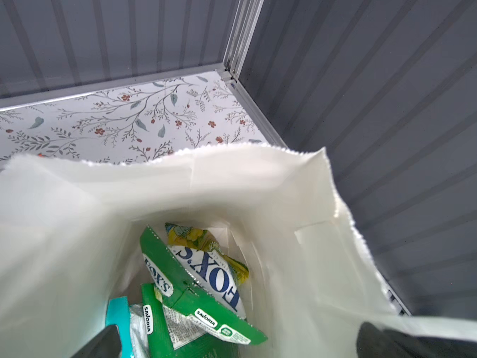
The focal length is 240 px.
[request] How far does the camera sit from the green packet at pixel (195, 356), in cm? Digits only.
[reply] 23.1
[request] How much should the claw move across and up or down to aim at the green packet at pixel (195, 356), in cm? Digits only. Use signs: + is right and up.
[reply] [-3.9, -14.2]
